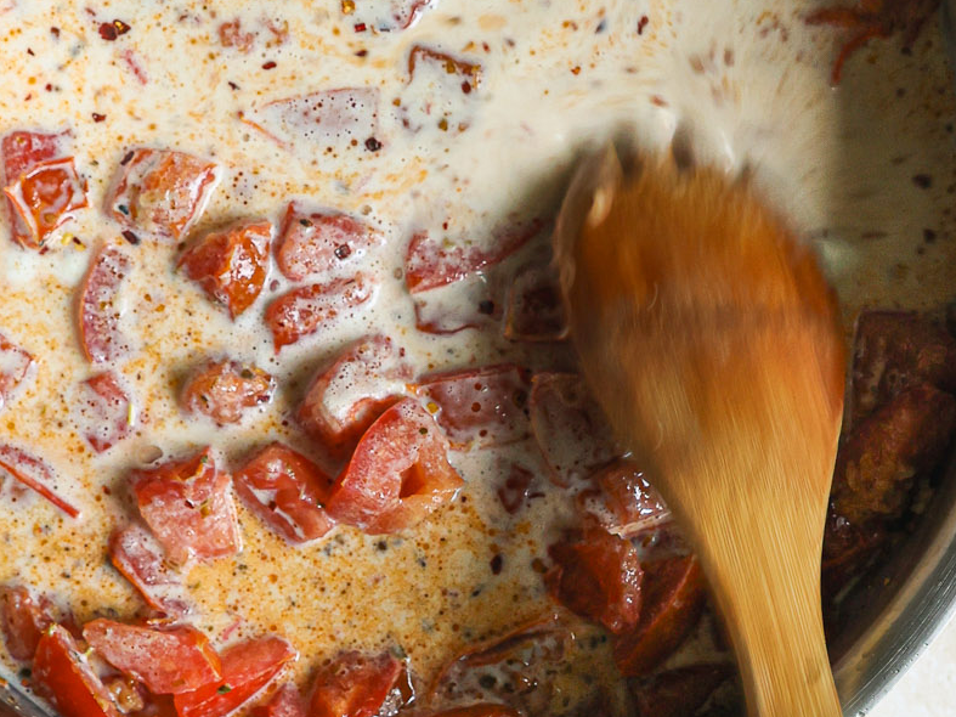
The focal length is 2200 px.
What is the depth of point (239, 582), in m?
0.505
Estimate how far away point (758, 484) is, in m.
0.453
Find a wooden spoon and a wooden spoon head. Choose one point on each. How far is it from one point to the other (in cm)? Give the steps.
Wooden spoon: pixel (751, 519), depth ≈ 45.0 cm
Wooden spoon head: pixel (707, 340), depth ≈ 46.5 cm
Offset across the image ≈ 3.7 cm
Depth offset = 46.5 - 45.0 = 1.5 cm
Straight-line distance = √(offset across the image² + depth offset²) = √(3.7² + 1.5²) = 4.0 cm
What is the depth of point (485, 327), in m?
0.505
